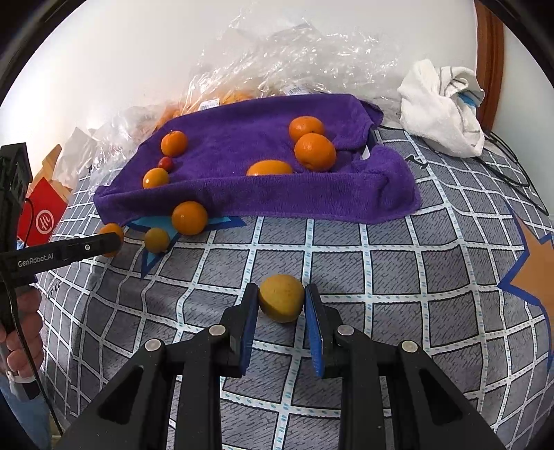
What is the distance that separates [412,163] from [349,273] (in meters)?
0.156

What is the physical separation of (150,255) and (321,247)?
0.524 feet

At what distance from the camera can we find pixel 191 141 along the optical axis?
29.9 cm

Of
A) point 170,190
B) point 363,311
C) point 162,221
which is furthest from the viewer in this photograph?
point 162,221

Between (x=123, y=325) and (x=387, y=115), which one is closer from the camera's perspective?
(x=123, y=325)

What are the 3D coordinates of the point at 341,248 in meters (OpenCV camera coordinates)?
(0.045, 0.009, 0.154)

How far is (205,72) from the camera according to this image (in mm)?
337

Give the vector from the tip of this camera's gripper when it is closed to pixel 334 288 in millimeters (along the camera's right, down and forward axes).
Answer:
(35, -2, 7)

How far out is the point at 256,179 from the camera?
0.536 ft

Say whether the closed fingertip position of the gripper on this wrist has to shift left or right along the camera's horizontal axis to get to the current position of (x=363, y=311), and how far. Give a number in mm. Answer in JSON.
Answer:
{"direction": "right", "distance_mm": 51}

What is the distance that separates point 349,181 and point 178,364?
0.151m

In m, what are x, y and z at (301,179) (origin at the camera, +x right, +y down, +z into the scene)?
(0.015, -0.042, 0.156)

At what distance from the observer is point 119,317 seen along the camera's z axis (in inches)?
5.64

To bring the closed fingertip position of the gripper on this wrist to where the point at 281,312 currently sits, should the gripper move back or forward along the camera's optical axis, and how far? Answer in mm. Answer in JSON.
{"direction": "back", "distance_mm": 23}

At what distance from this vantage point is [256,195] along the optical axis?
0.171m

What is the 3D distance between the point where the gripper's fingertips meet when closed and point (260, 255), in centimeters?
4.3

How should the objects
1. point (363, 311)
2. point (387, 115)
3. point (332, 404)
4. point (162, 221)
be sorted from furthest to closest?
point (387, 115)
point (162, 221)
point (363, 311)
point (332, 404)

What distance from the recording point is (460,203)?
154 mm

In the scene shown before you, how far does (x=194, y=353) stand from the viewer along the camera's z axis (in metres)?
0.063

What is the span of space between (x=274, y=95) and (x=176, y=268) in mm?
309

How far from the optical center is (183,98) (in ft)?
1.219

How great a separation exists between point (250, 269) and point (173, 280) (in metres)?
0.069

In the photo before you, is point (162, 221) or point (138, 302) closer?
point (138, 302)

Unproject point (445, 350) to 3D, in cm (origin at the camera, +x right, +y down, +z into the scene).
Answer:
(10.5, 7.3, 9.1)

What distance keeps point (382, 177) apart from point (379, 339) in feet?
0.368

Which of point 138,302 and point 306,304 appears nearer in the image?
point 306,304

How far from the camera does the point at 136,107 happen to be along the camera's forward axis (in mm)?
349
